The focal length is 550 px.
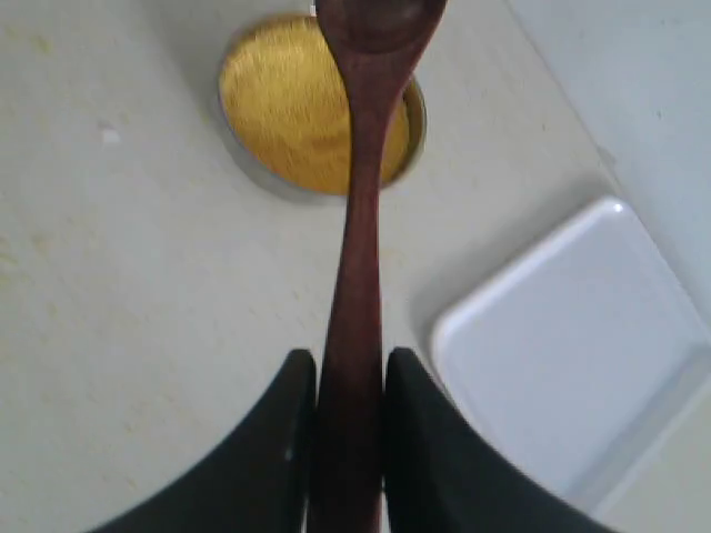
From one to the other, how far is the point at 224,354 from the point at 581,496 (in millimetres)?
289

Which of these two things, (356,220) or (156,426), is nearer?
(356,220)

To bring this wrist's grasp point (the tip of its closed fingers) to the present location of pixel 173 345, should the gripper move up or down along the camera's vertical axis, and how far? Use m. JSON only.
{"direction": "down", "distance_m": 0.029}

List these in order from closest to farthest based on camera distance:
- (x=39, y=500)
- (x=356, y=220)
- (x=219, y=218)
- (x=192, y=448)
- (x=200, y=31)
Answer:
1. (x=356, y=220)
2. (x=39, y=500)
3. (x=192, y=448)
4. (x=219, y=218)
5. (x=200, y=31)

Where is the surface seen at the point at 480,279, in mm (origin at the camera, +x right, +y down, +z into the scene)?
(100, 28, 430)

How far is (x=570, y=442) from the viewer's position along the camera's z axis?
1.394ft

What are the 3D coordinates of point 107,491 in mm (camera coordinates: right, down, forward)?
(-131, 132, 294)

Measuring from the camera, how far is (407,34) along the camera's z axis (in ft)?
0.410

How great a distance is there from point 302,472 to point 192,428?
262mm

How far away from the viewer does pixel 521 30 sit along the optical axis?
0.530 metres

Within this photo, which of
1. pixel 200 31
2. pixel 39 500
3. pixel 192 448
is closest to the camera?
pixel 39 500

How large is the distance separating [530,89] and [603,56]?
6.5cm

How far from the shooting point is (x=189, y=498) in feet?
0.214

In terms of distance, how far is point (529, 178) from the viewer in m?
0.479

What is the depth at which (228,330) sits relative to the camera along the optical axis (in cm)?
34.2

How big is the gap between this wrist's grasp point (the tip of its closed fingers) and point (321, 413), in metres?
0.023

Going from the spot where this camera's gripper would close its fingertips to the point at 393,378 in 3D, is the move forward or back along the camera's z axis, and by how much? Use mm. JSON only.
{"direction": "back", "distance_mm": 18}

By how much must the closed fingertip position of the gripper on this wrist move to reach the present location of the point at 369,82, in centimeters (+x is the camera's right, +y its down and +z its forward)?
(0.4, -6.8, 0.2)

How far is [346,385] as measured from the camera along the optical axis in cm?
9.9

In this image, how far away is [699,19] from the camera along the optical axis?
41.5 centimetres

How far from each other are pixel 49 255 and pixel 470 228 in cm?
29.5

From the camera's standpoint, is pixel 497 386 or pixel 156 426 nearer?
pixel 156 426

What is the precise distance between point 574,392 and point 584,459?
50 millimetres

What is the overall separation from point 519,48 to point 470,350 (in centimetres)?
29.6

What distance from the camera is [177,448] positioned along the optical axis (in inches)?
12.35

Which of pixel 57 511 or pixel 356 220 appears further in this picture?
pixel 57 511

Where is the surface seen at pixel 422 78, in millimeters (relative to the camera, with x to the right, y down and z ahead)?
(59, -140, 465)
